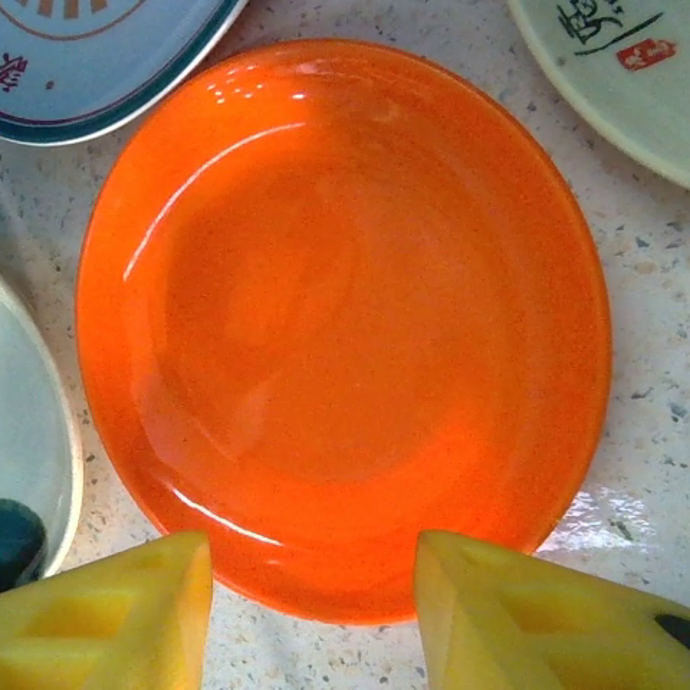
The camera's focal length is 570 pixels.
**Relative to the white plate at x=661, y=75, which way is the orange plate at x=345, y=305 in the photo: right or left?**
left

**To head to the white plate at x=661, y=75, should the orange plate at x=345, y=305 move down or up in the image?**
up

